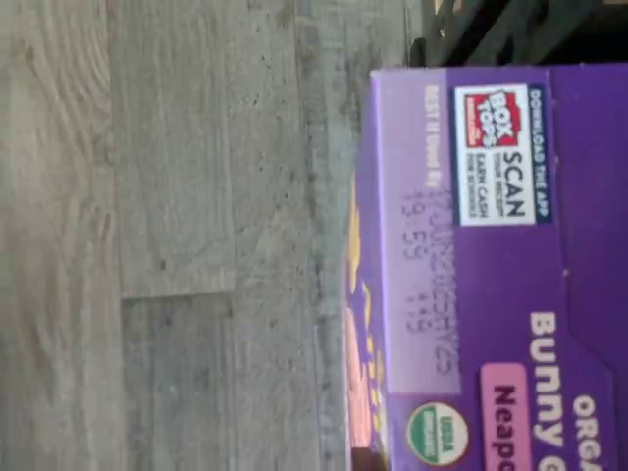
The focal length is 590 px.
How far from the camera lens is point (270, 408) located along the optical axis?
44.2 cm

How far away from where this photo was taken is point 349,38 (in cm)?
45.8

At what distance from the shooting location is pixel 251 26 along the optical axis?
455mm

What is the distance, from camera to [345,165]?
45.4 centimetres

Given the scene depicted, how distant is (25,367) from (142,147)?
0.183m

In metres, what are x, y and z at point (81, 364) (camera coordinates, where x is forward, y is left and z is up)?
(0.438, 0.177, -0.087)

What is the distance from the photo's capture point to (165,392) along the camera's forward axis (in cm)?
43.9

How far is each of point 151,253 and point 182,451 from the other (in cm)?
14.8

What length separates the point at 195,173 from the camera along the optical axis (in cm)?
44.8

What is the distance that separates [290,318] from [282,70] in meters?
0.190

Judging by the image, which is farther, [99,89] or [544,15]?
[99,89]

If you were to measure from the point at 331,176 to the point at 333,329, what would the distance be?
117mm

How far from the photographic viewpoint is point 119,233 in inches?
17.49

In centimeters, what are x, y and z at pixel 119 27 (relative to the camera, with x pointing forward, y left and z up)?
(45.1, 15.4, 16.5)

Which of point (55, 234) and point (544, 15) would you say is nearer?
point (544, 15)

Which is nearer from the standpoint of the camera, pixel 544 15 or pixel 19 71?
pixel 544 15

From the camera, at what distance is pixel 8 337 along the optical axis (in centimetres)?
43.7

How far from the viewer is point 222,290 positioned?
444mm

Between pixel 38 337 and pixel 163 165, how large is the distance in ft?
0.511

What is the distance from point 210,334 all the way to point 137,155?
145 mm

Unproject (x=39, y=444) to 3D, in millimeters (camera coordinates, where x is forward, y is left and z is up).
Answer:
(434, 206, -145)
